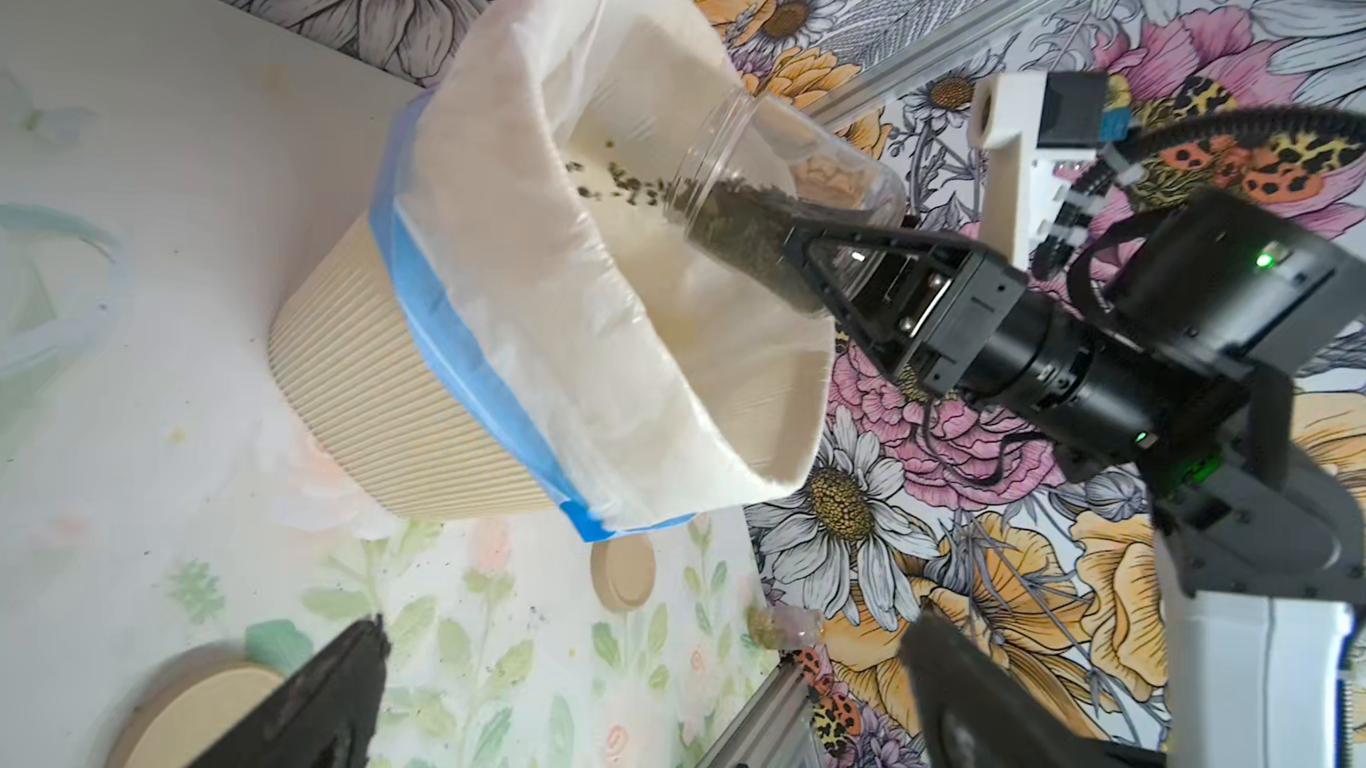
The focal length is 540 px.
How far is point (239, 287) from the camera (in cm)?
35.9
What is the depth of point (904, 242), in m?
0.239
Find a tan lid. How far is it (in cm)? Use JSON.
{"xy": [619, 558], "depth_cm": 55.5}
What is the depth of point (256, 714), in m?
0.071
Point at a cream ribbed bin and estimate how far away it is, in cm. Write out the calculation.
Location: (375, 405)
Edges: (308, 280), (464, 517)
Size in the image = sqrt((464 - 308)**2 + (517 - 280)**2) = 284 px
Real size ~ 16.5 cm
Depth = focal length * real size / size in the image = 540 * 16.5 / 284 = 31.4 cm
